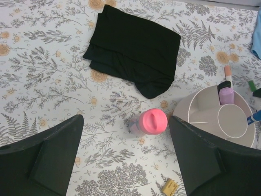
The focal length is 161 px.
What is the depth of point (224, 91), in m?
0.294
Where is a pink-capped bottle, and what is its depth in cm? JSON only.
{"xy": [153, 121], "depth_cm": 25.0}
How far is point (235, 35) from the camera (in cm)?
49.0
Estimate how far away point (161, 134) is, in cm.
37.8
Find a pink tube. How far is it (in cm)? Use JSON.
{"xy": [226, 96], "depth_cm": 29.3}
